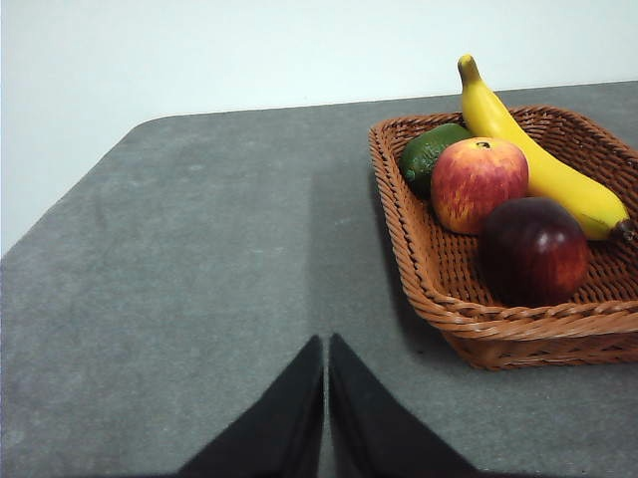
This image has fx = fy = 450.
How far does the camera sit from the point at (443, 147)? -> In camera coordinates, the point at (443, 147) has a depth of 37.8 centimeters.
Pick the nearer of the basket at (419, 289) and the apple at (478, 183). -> Between the basket at (419, 289) and the apple at (478, 183), the one more in the foreground is the basket.
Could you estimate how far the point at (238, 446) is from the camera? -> In this image, the depth of the point at (238, 446) is roughly 7.3 centimeters.
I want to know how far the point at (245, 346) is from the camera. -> Seen from the camera, the point at (245, 346) lies at a depth of 28.4 centimeters.
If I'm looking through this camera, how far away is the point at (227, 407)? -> The point at (227, 407) appears at a camera distance of 24.7 centimeters.
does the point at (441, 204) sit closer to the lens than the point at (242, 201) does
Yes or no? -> yes
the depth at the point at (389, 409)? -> The point at (389, 409) has a depth from the camera of 8.3 centimeters.
